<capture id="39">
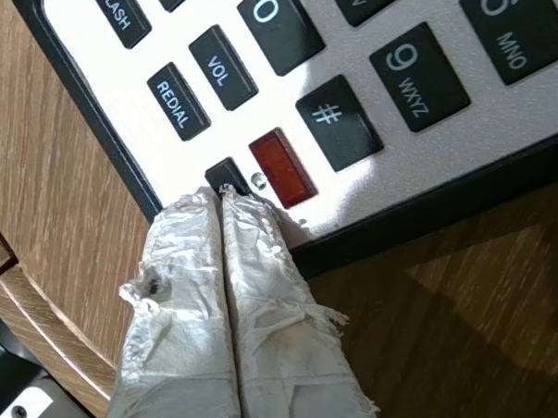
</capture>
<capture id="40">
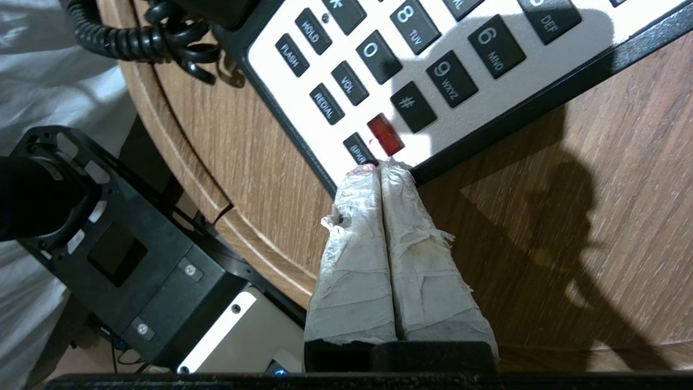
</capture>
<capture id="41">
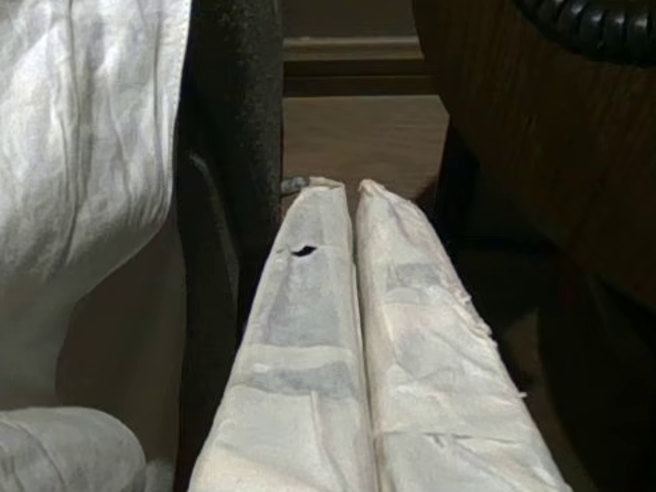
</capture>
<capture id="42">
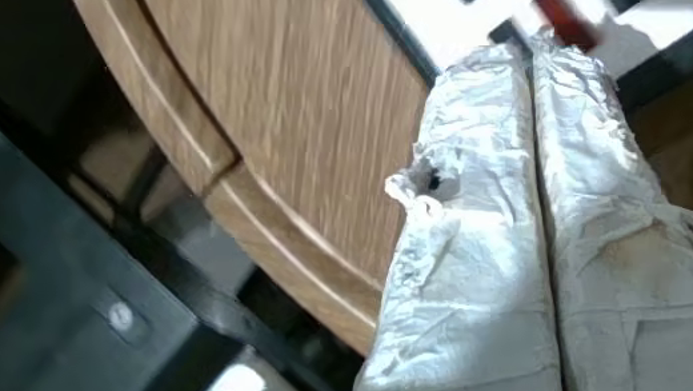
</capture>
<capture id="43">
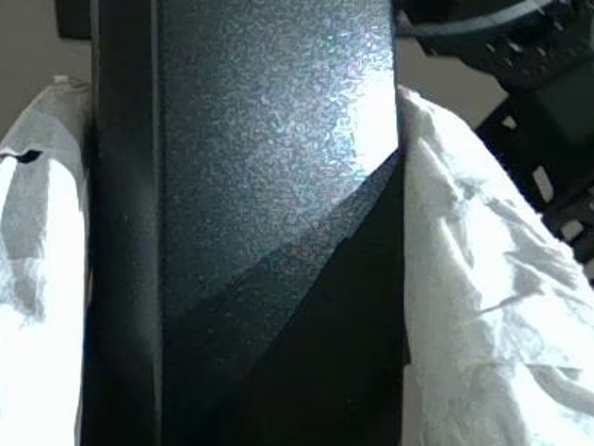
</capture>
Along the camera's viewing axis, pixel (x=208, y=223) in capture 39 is 4.3 inches out.
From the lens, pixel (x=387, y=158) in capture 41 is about 35.3 inches away.
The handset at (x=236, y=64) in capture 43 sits 3.7 inches from the camera.
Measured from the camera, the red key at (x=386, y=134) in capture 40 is 4.9 inches away.
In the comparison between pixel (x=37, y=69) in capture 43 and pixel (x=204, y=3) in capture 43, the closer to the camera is pixel (x=204, y=3) in capture 43.
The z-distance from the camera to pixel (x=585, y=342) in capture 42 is 3.1 inches.
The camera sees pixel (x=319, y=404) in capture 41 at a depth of 3.4 inches.
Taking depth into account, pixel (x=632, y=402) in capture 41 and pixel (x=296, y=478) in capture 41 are 29.2 inches apart.
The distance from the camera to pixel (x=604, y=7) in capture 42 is 6.3 inches.
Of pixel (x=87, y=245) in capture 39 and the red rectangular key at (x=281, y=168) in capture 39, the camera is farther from pixel (x=87, y=245) in capture 39.
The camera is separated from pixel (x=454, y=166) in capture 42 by 3.9 inches.
